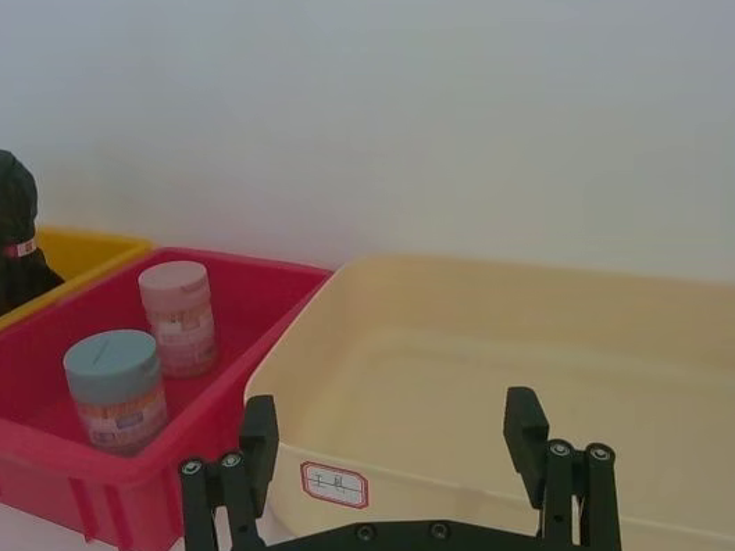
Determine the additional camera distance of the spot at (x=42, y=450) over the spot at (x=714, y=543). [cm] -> The gap is 6.8 centimetres.
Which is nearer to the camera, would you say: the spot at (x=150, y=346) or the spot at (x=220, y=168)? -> It's the spot at (x=150, y=346).
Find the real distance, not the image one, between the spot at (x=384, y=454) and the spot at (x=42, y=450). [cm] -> I get 19.6 centimetres.
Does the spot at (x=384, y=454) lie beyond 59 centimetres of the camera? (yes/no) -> No.
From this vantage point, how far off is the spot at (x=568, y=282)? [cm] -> Estimated at 40.8 centimetres.
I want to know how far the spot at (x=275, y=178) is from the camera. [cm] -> 46.3 centimetres or so.
